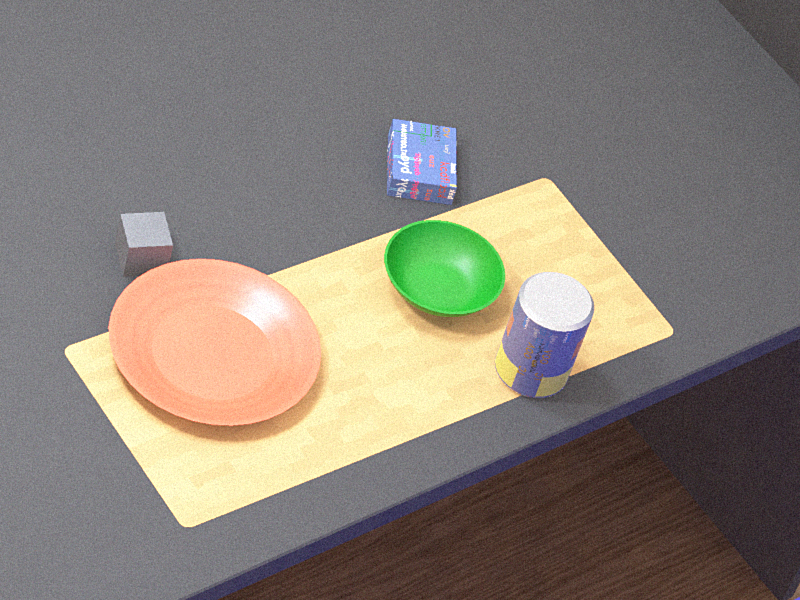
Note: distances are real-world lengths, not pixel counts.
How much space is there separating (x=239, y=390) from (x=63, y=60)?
1.492 feet

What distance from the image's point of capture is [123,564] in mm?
2523

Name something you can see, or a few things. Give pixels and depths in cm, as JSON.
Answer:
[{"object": "block", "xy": [143, 242], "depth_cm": 271.8}, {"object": "box", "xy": [422, 162], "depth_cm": 288.8}]

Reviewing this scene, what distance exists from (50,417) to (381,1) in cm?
70.1

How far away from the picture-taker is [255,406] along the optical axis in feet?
8.709

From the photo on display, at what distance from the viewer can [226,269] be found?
2.749 metres

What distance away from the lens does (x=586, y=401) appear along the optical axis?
9.056 feet

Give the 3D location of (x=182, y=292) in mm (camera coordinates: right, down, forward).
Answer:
(-210, -7, 2731)

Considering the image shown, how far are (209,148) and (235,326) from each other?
238 mm

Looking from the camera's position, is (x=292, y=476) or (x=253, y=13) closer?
(x=292, y=476)

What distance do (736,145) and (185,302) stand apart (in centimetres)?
67.0

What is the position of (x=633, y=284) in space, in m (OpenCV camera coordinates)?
(0.237, -0.016, 2.875)

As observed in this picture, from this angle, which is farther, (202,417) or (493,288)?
(493,288)

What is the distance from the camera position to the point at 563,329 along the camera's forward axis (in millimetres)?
2669

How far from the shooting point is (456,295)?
2.810 metres

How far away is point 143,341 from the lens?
268.4 centimetres

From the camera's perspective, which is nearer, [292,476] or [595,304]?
[292,476]

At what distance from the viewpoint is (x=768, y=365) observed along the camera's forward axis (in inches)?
131.25
